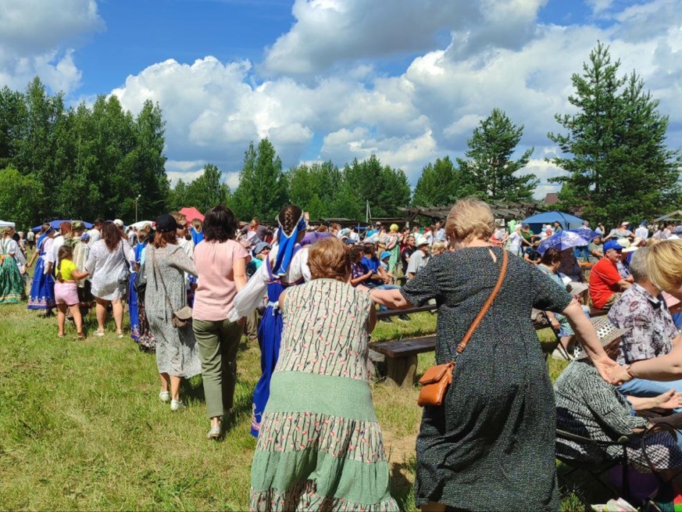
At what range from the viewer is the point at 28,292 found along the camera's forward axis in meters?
12.9

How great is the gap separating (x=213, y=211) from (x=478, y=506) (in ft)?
9.67

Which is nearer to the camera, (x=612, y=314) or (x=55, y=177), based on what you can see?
(x=612, y=314)

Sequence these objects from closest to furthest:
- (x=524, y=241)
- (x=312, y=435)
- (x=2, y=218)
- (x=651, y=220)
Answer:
(x=312, y=435) < (x=524, y=241) < (x=651, y=220) < (x=2, y=218)

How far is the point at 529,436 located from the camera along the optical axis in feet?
8.18

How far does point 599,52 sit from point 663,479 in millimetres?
32770

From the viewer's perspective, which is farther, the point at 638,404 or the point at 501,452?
the point at 638,404

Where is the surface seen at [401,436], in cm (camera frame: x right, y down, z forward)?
(52, 157, 462)

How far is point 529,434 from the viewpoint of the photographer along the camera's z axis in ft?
8.18

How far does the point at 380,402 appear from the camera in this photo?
5.40 metres

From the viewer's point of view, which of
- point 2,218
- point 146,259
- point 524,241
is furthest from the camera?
point 2,218

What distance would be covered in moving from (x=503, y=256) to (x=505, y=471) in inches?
40.1

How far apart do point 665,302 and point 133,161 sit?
57499 mm

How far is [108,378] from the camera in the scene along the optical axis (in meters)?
6.01

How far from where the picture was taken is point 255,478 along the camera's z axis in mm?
2359

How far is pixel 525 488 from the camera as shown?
249 cm

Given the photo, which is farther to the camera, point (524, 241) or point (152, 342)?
point (524, 241)

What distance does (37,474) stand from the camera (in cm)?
384

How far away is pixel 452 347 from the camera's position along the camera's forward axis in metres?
2.54

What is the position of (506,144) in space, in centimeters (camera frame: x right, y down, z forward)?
(1381, -932, 4425)

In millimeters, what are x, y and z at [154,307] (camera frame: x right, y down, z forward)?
(-1832, 506, 5179)

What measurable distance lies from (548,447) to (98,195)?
176 feet

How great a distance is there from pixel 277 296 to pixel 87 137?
5532 centimetres
